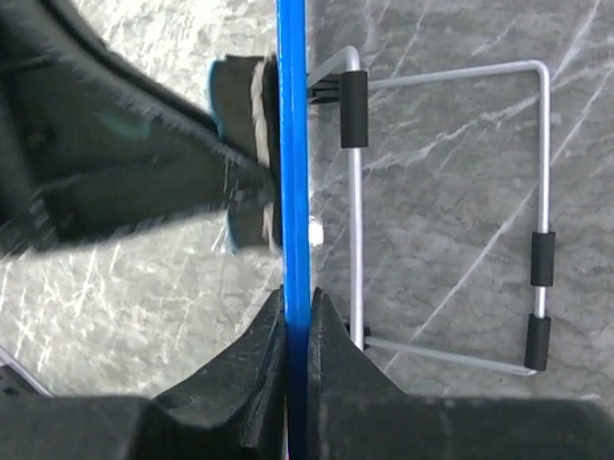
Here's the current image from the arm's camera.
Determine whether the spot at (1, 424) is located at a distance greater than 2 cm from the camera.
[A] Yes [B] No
[A] Yes
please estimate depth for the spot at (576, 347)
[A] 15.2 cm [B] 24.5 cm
[B] 24.5 cm
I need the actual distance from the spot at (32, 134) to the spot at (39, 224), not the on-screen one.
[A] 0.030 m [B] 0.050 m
[A] 0.030 m
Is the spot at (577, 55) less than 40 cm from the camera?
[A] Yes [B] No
[A] Yes
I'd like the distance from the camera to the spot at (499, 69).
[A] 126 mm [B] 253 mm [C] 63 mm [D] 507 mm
[B] 253 mm
